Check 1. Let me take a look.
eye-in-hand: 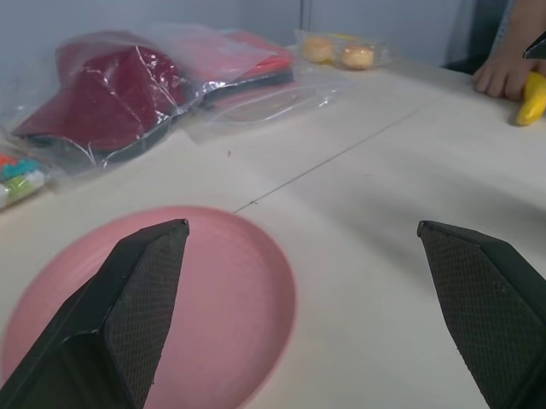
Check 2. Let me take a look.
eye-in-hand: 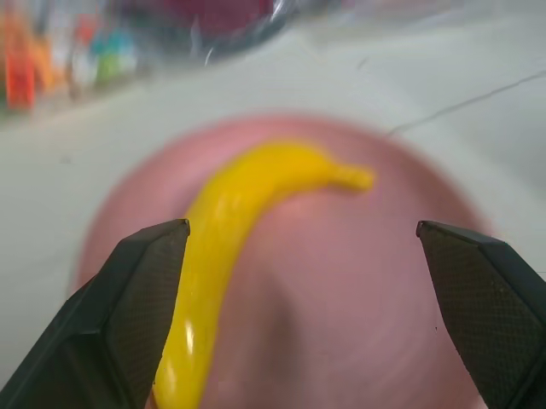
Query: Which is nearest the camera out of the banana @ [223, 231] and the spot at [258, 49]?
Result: Closer: the banana @ [223, 231]
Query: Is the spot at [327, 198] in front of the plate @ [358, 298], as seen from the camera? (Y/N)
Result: N
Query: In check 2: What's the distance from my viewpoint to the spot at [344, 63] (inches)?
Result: Roughly 13.6 in.
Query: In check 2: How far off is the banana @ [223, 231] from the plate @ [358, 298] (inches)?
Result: Roughly 3.0 in.
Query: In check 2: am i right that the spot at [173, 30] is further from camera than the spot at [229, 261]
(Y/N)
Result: Y
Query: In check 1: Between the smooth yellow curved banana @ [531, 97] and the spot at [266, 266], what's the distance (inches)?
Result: Looks like 20.2 in.
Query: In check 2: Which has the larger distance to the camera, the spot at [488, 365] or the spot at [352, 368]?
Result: The spot at [352, 368], it's more distant.
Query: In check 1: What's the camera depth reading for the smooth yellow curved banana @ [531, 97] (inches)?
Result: Approximately 20.3 in.
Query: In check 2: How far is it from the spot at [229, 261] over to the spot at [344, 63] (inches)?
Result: Looks like 10.5 in.
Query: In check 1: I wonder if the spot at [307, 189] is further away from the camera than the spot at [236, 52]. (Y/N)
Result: N
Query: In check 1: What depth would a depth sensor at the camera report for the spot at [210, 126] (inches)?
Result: Looks like 19.0 in.
